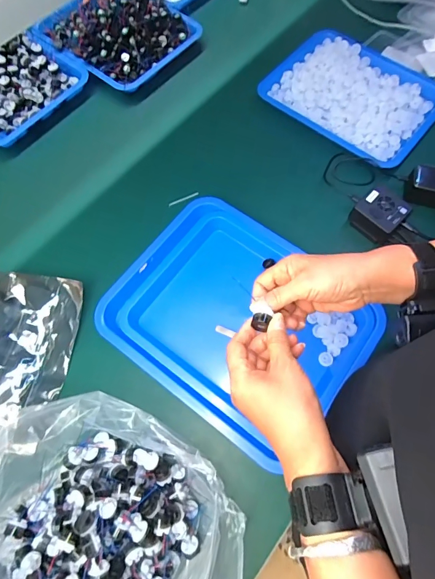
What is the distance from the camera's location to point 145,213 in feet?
2.56

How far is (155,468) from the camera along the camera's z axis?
496 millimetres

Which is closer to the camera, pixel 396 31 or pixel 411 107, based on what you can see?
pixel 411 107

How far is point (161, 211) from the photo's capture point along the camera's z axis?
0.80 m

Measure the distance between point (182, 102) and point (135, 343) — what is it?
582mm

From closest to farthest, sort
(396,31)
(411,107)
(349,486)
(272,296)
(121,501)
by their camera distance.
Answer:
(349,486) < (272,296) < (121,501) < (411,107) < (396,31)

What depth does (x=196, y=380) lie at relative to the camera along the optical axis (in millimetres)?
550

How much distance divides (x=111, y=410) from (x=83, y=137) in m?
0.57

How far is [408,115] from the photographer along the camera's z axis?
71.1cm

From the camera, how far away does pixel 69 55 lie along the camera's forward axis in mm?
766

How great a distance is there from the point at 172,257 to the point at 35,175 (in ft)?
1.25

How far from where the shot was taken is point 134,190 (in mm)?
770

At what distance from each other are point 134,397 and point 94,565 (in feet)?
0.84

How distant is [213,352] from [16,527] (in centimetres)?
32.1

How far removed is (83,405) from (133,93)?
63.7 centimetres

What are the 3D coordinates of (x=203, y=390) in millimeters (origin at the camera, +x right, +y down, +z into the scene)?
(-19, 144, 543)

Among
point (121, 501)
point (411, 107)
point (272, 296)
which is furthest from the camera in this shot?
point (411, 107)

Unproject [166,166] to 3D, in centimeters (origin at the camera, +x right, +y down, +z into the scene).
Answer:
(-11.0, -27.3, 79.9)

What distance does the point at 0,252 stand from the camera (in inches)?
32.14

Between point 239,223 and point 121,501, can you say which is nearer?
point 121,501

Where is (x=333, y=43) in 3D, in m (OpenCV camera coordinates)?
(0.251, -0.532, 0.752)

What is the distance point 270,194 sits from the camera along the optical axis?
77.3cm

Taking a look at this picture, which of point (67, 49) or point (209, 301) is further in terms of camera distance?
point (67, 49)
